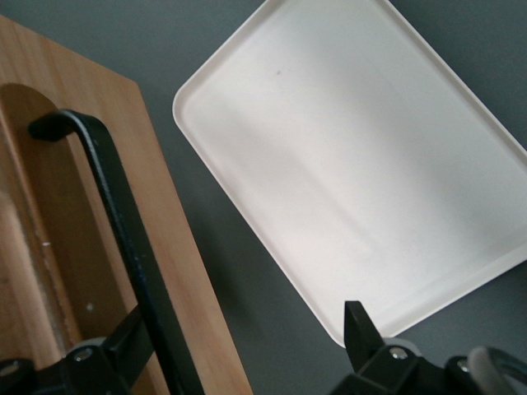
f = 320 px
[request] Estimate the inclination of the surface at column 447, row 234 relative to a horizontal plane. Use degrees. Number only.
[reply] 0
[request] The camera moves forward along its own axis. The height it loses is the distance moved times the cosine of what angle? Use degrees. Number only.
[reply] 17
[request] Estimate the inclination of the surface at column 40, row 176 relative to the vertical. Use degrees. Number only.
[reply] 2
